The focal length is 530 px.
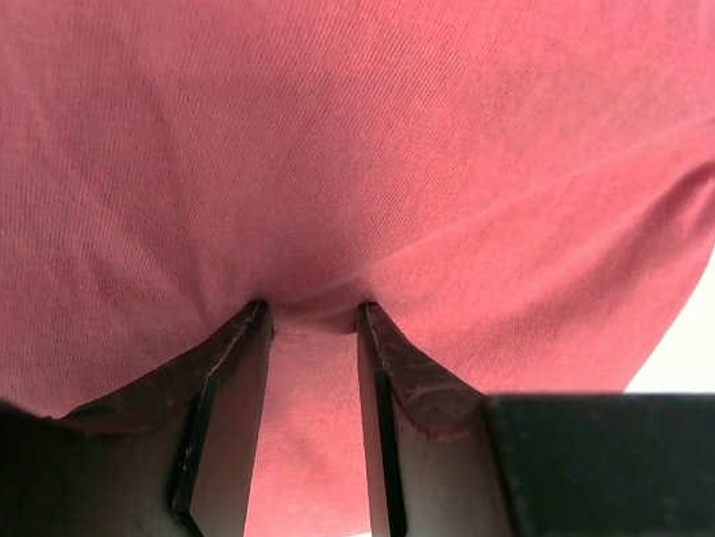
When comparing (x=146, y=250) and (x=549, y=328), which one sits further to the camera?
(x=549, y=328)

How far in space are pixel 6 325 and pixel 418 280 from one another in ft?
0.35

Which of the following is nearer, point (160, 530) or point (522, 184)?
point (160, 530)

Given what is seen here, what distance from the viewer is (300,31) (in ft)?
0.35

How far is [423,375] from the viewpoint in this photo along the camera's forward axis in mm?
92

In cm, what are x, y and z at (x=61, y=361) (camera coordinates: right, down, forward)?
(-7.7, 2.4, 13.4)

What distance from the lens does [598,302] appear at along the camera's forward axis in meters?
0.17

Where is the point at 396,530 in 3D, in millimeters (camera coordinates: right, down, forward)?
(5, 35, 73)

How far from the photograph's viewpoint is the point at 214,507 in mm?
86

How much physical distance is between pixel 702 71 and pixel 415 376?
11.0cm

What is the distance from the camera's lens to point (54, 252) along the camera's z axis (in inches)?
4.66

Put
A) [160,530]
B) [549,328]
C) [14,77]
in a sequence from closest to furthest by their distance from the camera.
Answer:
[160,530] < [14,77] < [549,328]

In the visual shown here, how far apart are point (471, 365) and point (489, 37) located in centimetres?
9.9

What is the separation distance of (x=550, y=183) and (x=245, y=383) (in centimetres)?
9.5

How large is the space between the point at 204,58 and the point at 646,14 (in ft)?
0.33

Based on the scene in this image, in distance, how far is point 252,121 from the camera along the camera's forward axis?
0.11m

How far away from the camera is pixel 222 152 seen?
0.379 ft

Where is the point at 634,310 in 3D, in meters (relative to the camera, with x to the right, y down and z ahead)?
(0.088, 0.013, 0.173)

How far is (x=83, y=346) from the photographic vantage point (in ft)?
0.44

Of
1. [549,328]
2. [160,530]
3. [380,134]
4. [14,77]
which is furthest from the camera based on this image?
[549,328]

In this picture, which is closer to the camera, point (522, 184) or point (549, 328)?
point (522, 184)

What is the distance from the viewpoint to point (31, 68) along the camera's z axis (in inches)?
3.86

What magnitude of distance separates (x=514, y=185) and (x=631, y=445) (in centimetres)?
11.5
